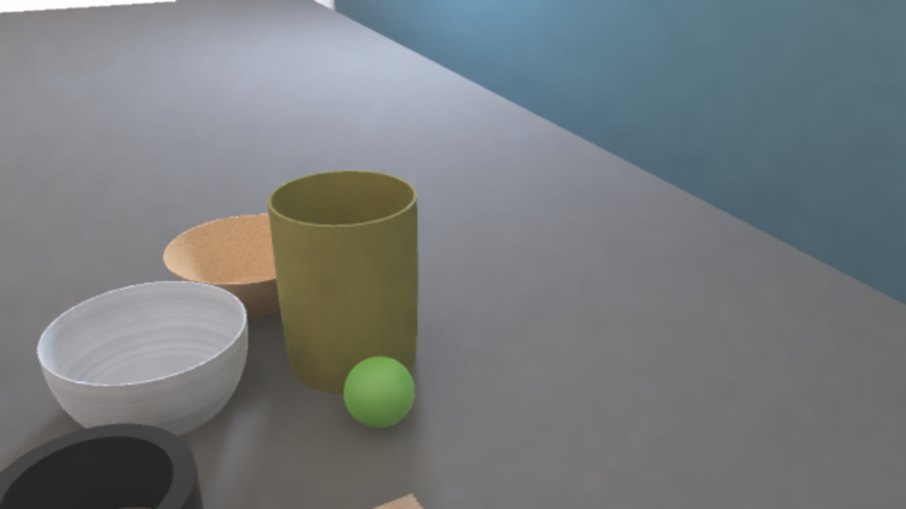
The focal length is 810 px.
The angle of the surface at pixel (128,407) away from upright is 7°.
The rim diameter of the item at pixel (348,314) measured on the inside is 90 mm.
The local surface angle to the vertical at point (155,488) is 0°.
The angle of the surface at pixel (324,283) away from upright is 1°.
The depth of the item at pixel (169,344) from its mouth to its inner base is 50 mm.
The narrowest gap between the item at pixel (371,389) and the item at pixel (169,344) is 67 mm.
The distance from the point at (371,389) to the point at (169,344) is 175 mm.
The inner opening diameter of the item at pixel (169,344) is 119 mm.
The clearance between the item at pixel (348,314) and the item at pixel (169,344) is 23 mm.
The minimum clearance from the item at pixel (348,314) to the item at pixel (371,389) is 9 mm.
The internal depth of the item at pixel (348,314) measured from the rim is 119 mm.
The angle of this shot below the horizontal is 26°.
